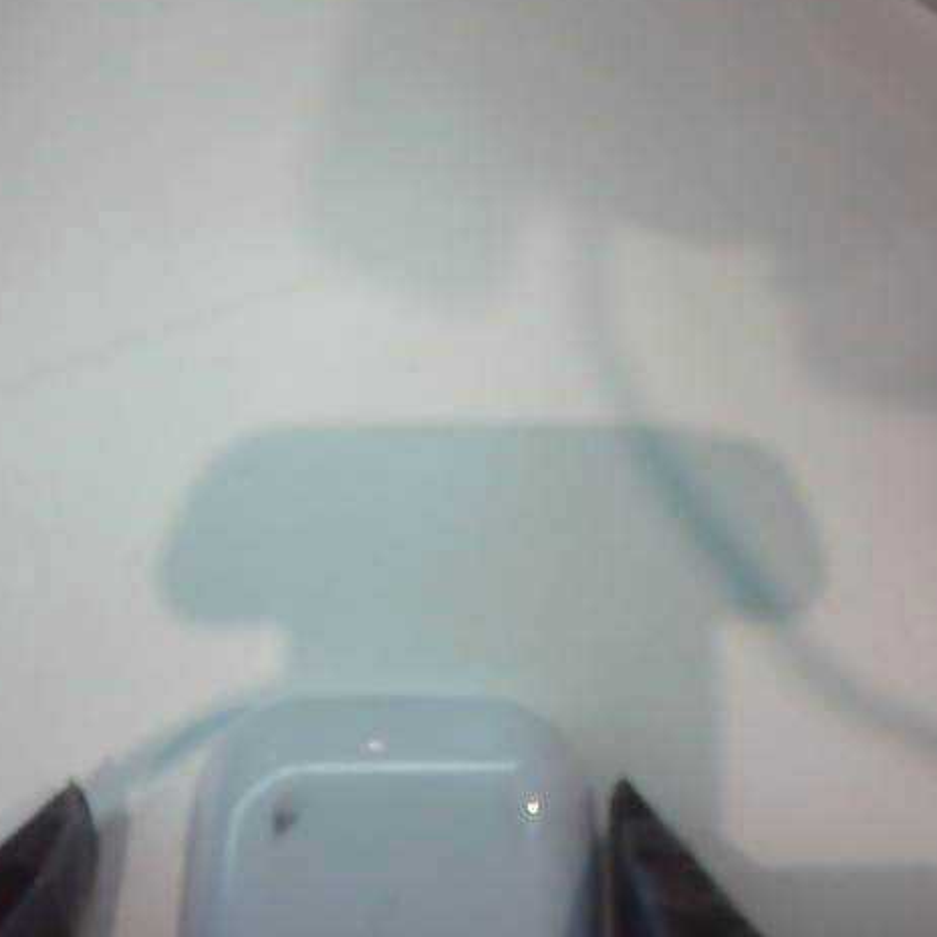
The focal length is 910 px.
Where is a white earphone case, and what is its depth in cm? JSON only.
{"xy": [387, 817], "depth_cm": 9.7}
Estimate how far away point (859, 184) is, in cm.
14.1
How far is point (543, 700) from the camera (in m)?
0.115
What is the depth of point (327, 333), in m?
0.128
